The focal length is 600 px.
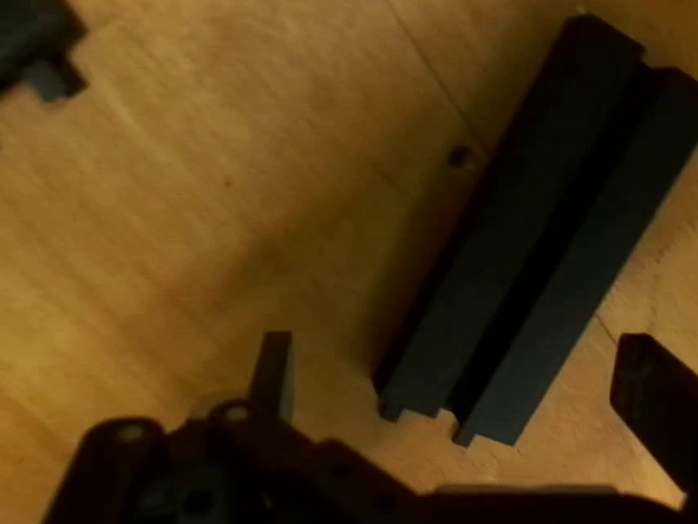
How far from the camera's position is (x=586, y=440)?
26.1cm

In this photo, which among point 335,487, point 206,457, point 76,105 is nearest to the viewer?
point 335,487

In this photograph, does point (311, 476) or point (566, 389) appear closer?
point (311, 476)

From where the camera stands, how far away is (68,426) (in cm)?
22.3

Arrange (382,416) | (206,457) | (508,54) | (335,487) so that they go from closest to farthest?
(335,487)
(206,457)
(508,54)
(382,416)

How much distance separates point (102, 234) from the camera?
205mm

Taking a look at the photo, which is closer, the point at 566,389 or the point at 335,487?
the point at 335,487

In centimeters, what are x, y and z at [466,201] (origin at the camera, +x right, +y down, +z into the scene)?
(4.4, -2.3, 22.5)

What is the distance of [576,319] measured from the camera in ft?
0.755

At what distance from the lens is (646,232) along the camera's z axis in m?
0.243

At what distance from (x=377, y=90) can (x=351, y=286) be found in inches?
2.81

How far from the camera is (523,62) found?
0.215 m

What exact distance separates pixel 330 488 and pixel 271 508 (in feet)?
0.057

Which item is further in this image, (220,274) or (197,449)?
(220,274)

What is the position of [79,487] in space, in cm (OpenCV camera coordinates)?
(-4.1, 3.5, 9.1)

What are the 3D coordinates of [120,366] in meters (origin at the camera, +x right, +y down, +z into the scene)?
(-0.084, 0.039, 0.220)

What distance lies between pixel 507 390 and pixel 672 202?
10.0 cm

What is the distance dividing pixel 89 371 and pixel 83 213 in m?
0.059

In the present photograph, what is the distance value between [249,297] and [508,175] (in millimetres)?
102

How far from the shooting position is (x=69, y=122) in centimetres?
19.4

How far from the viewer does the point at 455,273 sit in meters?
0.219

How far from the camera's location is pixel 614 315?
25.2 centimetres

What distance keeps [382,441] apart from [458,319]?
6.3 cm
